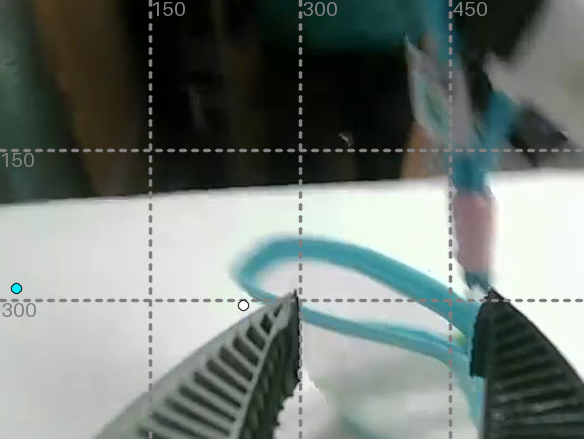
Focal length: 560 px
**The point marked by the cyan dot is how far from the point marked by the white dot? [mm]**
approx. 226 millimetres

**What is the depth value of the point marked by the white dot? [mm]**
approx. 511 millimetres

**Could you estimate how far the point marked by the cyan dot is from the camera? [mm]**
approx. 563 millimetres

